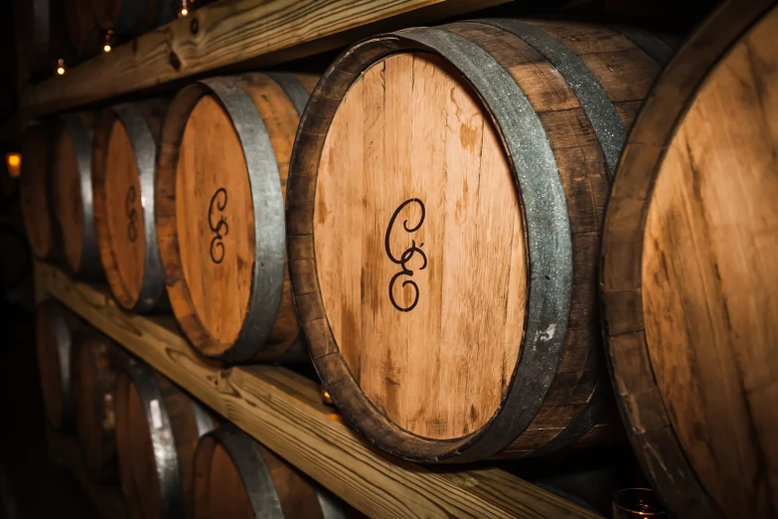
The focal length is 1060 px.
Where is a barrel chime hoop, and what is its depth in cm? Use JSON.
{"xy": [538, 246], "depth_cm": 136.4}
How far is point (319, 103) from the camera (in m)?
1.767
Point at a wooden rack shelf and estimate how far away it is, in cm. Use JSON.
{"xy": [305, 422], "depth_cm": 204.1}
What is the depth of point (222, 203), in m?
2.210
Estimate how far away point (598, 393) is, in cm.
145.9
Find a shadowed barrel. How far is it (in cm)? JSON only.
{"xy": [128, 203], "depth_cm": 287.1}
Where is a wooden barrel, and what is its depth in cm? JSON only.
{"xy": [463, 231], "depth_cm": 154.0}
